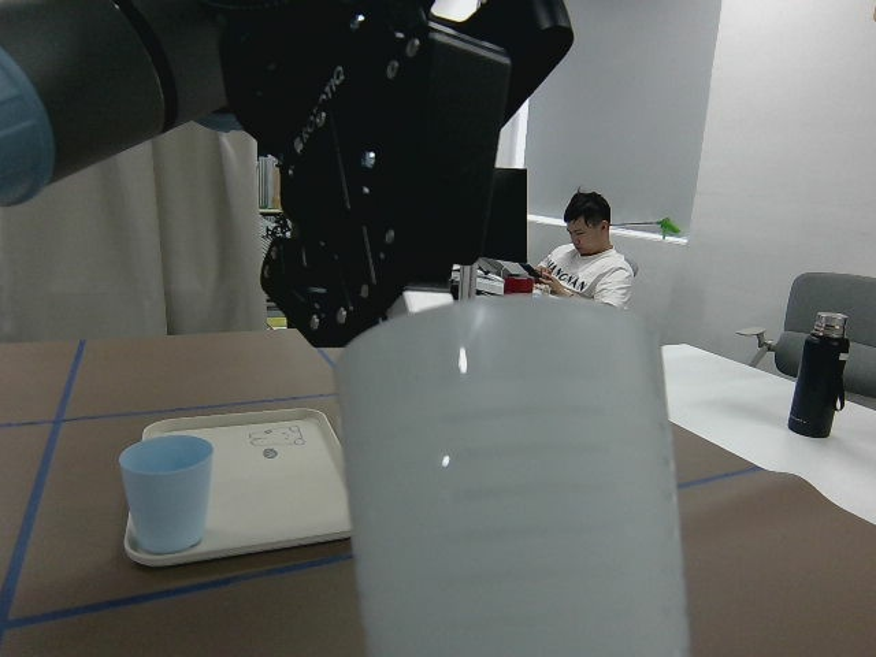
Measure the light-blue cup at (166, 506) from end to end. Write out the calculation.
True span ≈ 10.5 cm
Edge pixels: (166, 435), (166, 552)
Span in pixels = 552 − 435 = 117 px
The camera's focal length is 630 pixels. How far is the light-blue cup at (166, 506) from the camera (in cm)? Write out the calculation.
Depth = focal length × true span ÷ span in pixels = 630 × 10.5 ÷ 117 = 56.5 cm
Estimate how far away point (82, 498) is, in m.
0.637
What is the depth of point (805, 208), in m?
2.742
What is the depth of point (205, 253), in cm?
179.1
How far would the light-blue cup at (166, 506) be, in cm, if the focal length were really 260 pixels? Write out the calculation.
Depth = focal length × true span ÷ span in pixels = 260 × 10.5 ÷ 117 = 23.3 cm
